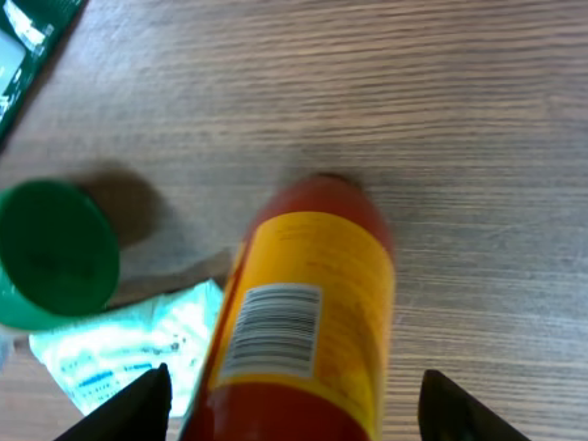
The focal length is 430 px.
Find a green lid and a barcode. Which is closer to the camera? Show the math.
Green lid: at (34, 246), depth ≈ 17.3 cm
Barcode: at (276, 326), depth ≈ 10.5 cm
Comparison: 10.5 < 17.3
Answer: barcode
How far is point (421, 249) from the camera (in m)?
0.20
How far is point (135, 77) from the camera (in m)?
0.18
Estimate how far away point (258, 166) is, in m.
0.19
